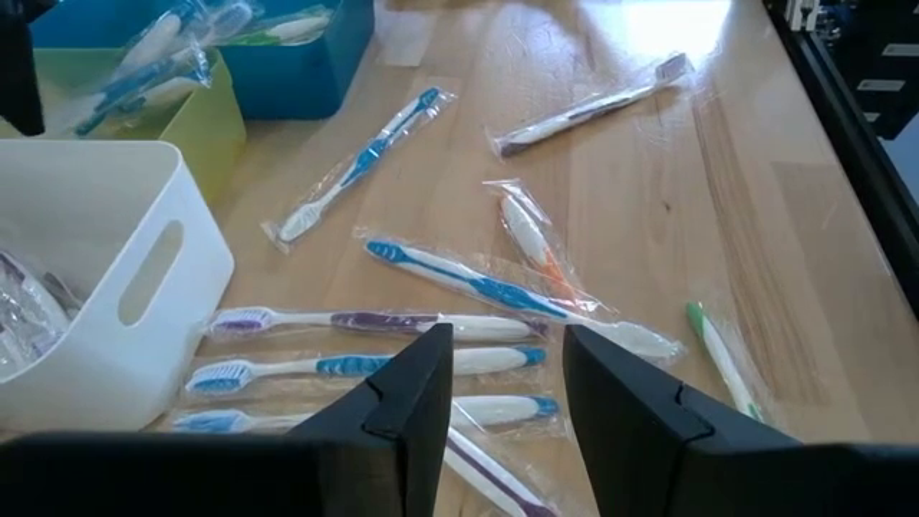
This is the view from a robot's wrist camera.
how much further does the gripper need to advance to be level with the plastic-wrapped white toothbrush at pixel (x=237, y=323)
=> 13.5 cm
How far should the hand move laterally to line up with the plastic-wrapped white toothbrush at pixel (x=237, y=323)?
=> left by 13.7 cm
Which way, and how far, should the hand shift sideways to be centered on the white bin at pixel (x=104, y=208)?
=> left by 23.0 cm
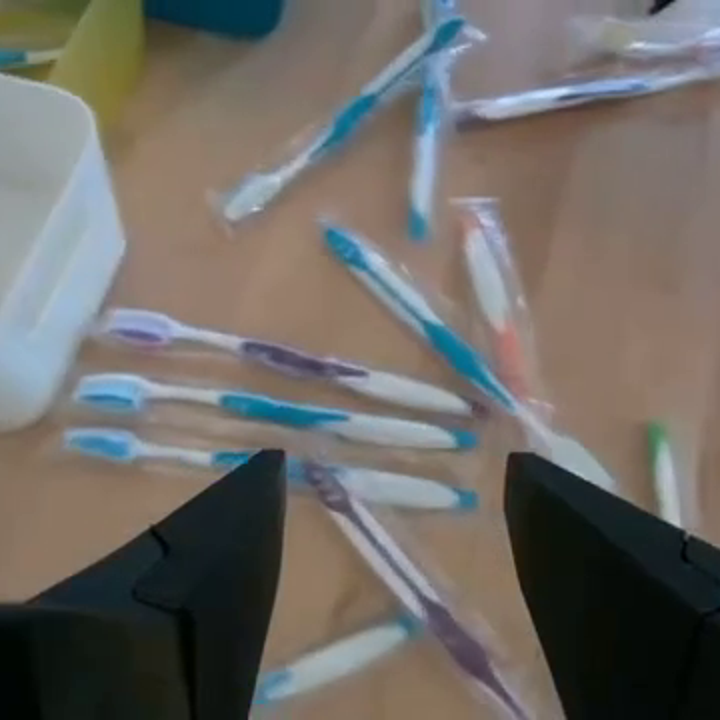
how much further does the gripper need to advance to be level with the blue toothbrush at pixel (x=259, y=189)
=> 25.5 cm
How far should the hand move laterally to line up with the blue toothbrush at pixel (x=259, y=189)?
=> left by 5.0 cm
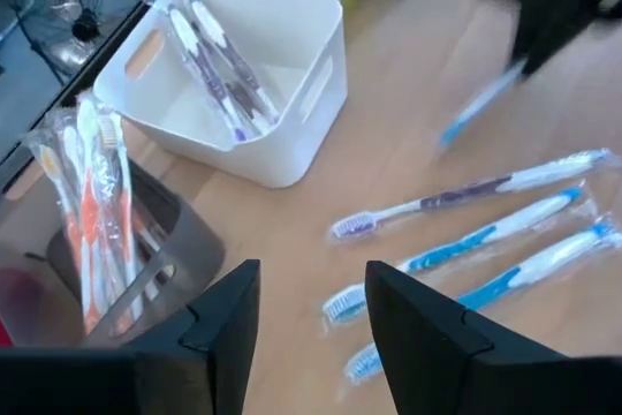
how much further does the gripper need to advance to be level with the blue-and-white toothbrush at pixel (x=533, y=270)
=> 10.7 cm
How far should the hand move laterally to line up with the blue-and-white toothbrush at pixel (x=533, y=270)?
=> right by 14.9 cm
